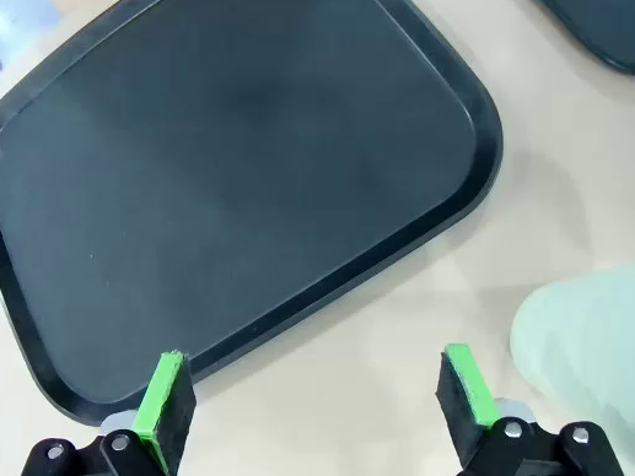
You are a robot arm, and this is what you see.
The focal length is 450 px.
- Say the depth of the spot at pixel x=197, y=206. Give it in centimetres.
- About 26.2 centimetres.
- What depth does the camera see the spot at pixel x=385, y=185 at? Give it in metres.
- That's 0.252 metres.
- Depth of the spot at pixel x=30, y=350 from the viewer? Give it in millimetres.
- Close to 255 millimetres.
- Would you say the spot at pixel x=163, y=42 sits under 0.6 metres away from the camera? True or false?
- true
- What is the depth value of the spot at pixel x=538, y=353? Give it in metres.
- Approximately 0.189 metres.
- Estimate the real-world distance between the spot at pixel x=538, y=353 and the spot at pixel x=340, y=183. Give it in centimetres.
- Estimated: 14.2 centimetres.
